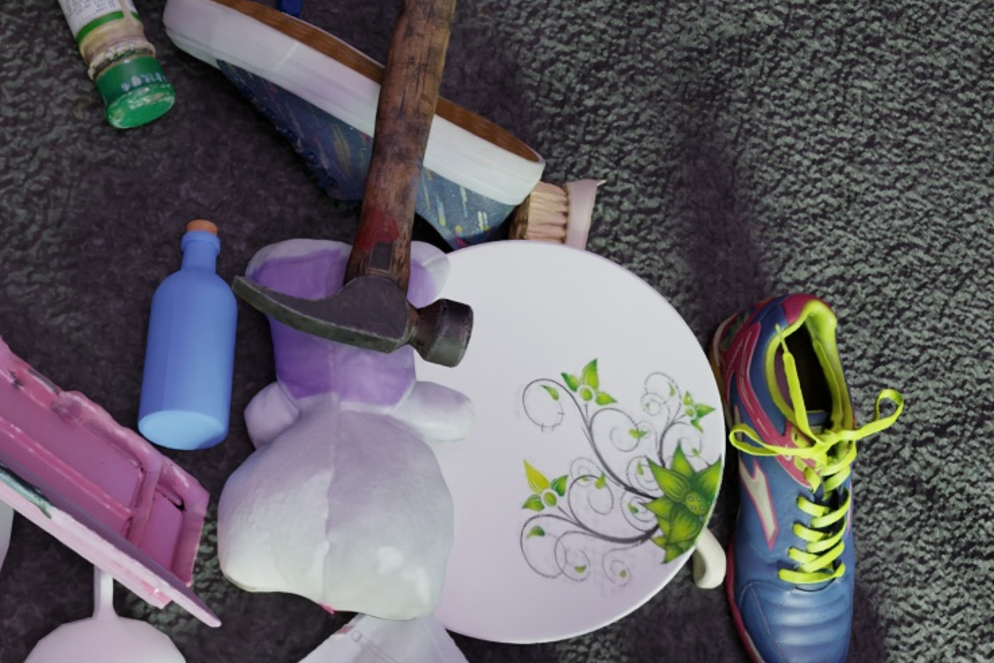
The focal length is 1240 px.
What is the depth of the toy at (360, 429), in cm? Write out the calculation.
Edge pixels: (348, 245), (305, 597)
True size across the line of sight ≈ 19.2 cm
Apparent size = √((348 − 305)² + (597 − 245)²) = 355 px
Depth = focal length × true size ÷ apparent size = 1240 × 19.2 ÷ 355 = 67.1 cm
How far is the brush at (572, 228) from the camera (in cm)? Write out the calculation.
Edge pixels: (569, 181), (702, 589)
True size across the line of sight ≈ 26.0 cm
Apparent size = √((702 − 569)² + (589 − 181)²) = 429 px
Depth = focal length × true size ÷ apparent size = 1240 × 26.0 ÷ 429 = 75.2 cm
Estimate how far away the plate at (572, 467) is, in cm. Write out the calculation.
Edge pixels: (557, 244), (557, 642)
True size across the line of sight ≈ 23.1 cm
Apparent size = 642 − 244 = 398 px
Depth = focal length × true size ÷ apparent size = 1240 × 23.1 ÷ 398 = 72.0 cm
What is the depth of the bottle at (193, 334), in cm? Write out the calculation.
Edge pixels: (206, 220), (182, 451)
True size across the line of sight ≈ 12.8 cm
Apparent size = √((206 − 182)² + (451 − 220)²) = 232 px
Depth = focal length × true size ÷ apparent size = 1240 × 12.8 ÷ 232 = 68.4 cm
